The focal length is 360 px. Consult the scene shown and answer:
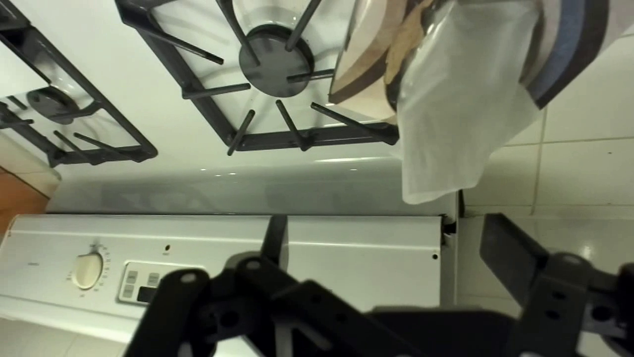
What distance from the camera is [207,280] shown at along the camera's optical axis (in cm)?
10.6

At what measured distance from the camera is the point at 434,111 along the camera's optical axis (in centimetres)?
17.5

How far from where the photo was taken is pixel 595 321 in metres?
0.11

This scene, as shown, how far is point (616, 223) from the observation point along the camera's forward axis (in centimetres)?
43.5

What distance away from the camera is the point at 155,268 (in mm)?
475

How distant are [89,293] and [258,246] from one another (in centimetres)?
27.4

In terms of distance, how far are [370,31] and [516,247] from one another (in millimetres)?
120

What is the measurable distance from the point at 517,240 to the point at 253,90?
0.37m

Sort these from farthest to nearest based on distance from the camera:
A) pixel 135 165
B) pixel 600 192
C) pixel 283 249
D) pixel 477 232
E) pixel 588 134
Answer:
pixel 135 165 > pixel 477 232 > pixel 600 192 > pixel 588 134 > pixel 283 249

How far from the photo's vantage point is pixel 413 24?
0.17 meters

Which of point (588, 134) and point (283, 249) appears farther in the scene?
point (588, 134)

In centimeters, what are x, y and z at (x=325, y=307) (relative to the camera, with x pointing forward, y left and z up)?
(8.8, -0.1, -3.0)

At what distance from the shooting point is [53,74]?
49.5 cm

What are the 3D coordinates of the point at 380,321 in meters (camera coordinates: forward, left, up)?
(0.087, -0.015, -0.034)

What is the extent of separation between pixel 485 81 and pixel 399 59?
45mm

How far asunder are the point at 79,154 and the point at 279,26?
1.518 ft

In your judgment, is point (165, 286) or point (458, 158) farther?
point (458, 158)

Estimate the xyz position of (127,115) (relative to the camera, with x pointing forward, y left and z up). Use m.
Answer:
(0.534, 0.282, 0.097)

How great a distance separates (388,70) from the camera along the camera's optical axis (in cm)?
19.8

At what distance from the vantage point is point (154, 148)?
585 mm

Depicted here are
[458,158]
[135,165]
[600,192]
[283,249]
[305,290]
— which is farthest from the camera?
[135,165]

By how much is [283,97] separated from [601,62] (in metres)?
0.30

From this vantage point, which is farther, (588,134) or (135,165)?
(135,165)
